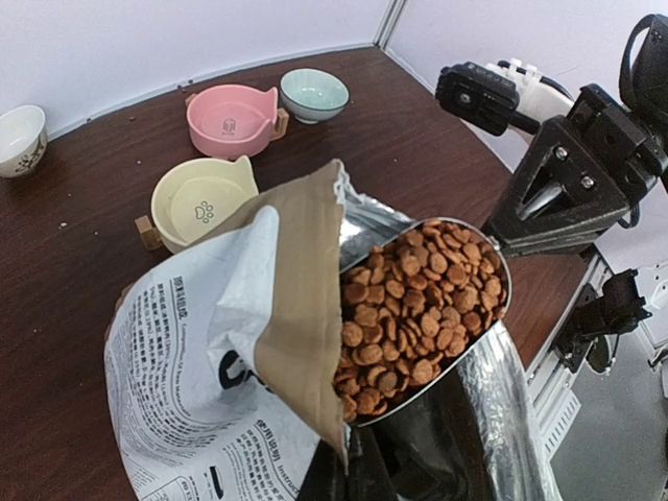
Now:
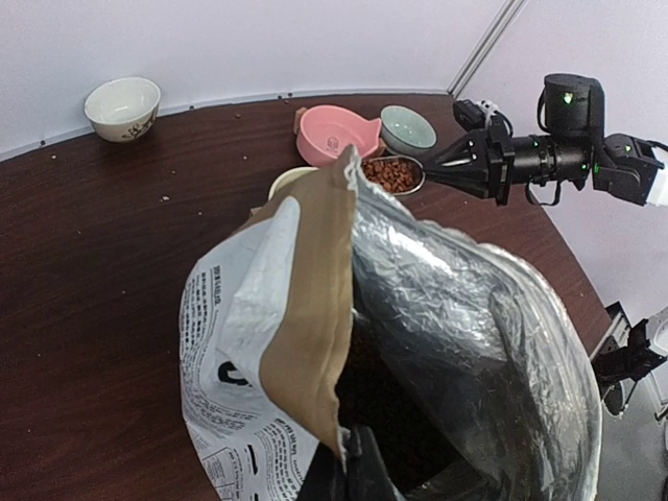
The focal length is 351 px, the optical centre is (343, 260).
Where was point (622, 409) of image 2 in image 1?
[609, 364]
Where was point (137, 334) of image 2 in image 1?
[52, 371]
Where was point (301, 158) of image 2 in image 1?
[195, 149]
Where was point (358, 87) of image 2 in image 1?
[266, 57]
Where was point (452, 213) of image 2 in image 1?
[378, 175]
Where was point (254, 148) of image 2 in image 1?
[148, 149]
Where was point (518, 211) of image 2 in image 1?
[461, 159]
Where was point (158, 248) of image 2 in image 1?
[60, 279]
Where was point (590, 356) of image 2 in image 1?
[562, 312]
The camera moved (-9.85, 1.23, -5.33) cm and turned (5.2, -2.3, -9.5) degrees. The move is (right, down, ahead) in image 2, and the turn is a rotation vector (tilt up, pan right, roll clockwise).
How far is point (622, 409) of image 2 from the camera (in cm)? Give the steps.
In image 1: (609, 364)
Lens distortion: too large to triangulate
Depth ≈ 51.2 cm
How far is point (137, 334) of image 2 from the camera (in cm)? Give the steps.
In image 1: (52, 371)
Lens distortion: too large to triangulate
Depth ≈ 33.8 cm
